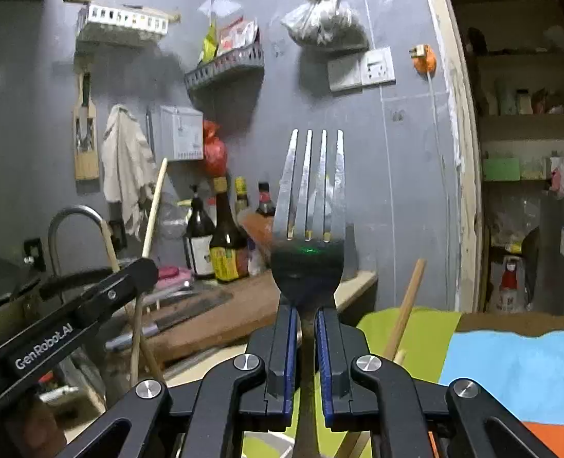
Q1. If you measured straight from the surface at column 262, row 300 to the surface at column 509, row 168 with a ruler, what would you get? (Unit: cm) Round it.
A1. 159 centimetres

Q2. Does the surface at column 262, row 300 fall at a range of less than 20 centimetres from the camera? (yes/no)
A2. no

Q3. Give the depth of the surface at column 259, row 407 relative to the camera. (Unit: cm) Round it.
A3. 7 centimetres

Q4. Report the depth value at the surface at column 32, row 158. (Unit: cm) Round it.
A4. 57 centimetres

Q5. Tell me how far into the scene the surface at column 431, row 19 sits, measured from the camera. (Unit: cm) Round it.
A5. 55 centimetres

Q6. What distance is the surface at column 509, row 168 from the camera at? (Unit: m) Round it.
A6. 1.38 metres

